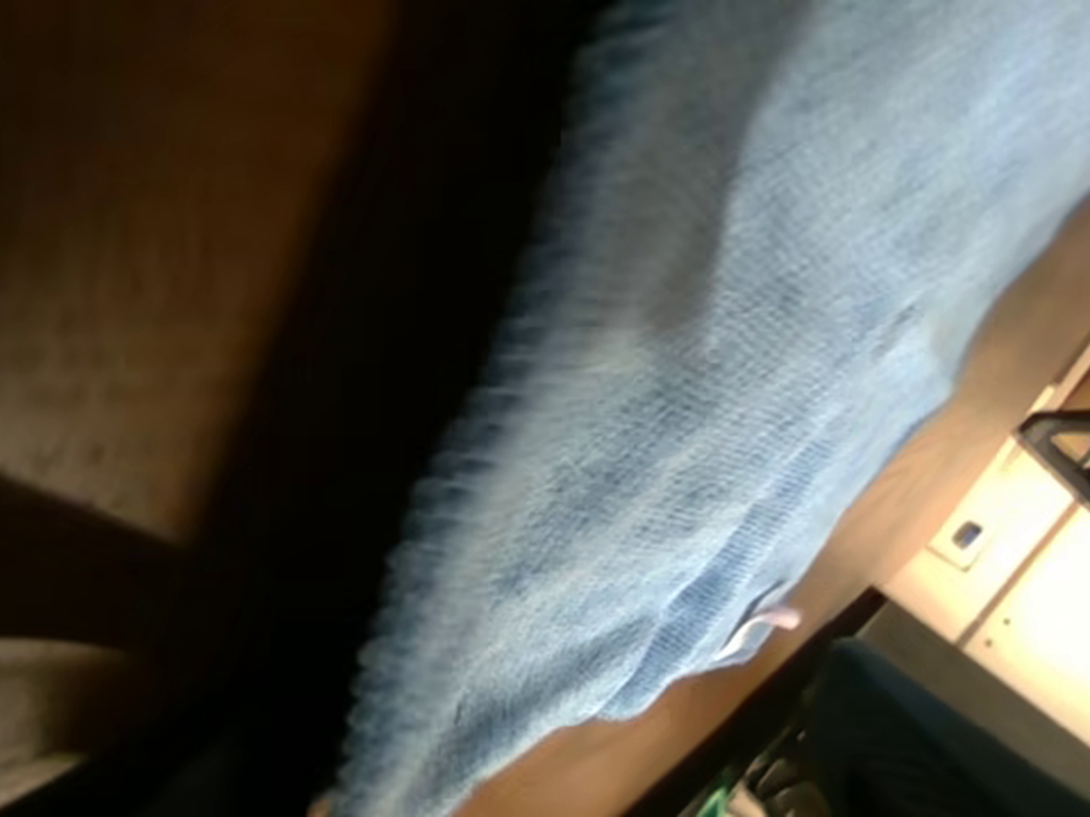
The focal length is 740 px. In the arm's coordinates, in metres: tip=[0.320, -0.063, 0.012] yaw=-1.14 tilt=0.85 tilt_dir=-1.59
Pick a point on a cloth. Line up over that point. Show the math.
Cloth: pixel (836, 157)
Going straight down, the gripper lands at: (479, 594)
Error right in the image ~ 0.074 m
Error up in the image ~ 0.039 m
Image right, in the arm's axes = (cos(yaw), sin(yaw)) = (cos(-1.14), sin(-1.14)) = (0.418, -0.909)
Image up, in the arm's axes = (-sin(yaw), cos(yaw)) = (0.909, 0.418)
Move = error right * image right + error up * image up = 0.074 * (0.418, -0.909) + 0.039 * (0.909, 0.418) = (0.066, -0.051) m
Target = tip + move = (0.320, -0.063) + (0.066, -0.051) = (0.386, -0.114) m
Distance to move = sqrt(0.066**2 + (-0.051)**2) = 0.083 m
Lined up to begin with (within 0.02 m)? 0.083 >= 0.02, so no
